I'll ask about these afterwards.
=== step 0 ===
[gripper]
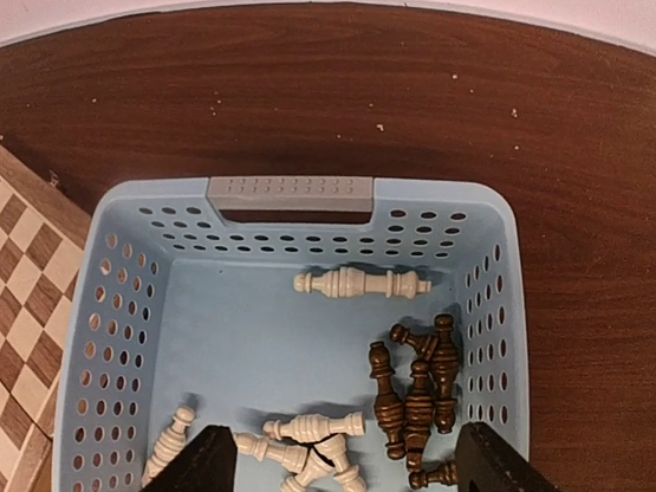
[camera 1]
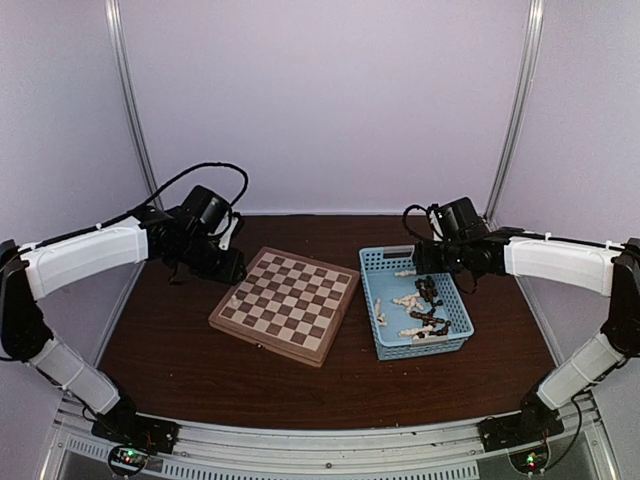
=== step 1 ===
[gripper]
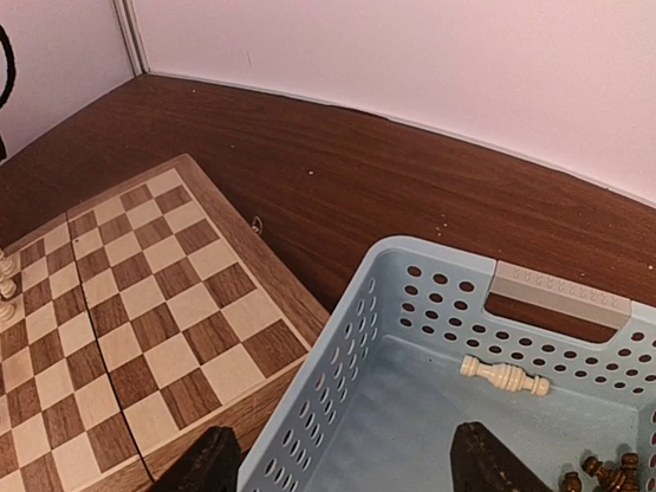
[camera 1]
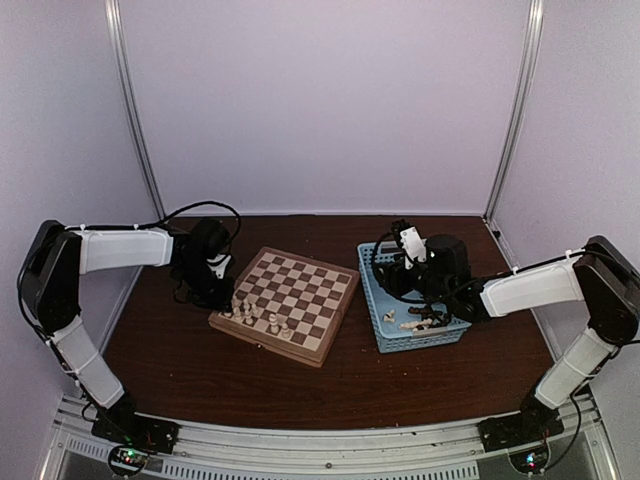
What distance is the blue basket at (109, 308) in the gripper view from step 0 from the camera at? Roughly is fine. 19 centimeters
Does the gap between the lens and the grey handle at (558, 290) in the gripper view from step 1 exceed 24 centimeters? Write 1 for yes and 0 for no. 0
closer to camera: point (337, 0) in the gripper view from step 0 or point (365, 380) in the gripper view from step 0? Point (365, 380) in the gripper view from step 0
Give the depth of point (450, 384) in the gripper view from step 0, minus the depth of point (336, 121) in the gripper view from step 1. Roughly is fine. -26 centimeters
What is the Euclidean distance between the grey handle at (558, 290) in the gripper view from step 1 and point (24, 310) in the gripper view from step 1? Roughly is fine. 38 centimeters
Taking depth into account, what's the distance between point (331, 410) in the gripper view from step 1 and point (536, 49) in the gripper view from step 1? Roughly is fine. 38 centimeters
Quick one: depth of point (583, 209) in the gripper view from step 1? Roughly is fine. 34 centimeters
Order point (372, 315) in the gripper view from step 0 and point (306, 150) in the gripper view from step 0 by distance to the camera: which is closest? Point (372, 315) in the gripper view from step 0
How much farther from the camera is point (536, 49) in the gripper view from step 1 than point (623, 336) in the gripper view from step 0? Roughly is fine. 12 centimeters
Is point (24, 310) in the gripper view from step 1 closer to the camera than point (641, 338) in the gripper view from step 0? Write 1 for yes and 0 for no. 0
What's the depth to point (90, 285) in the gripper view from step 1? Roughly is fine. 28 centimeters
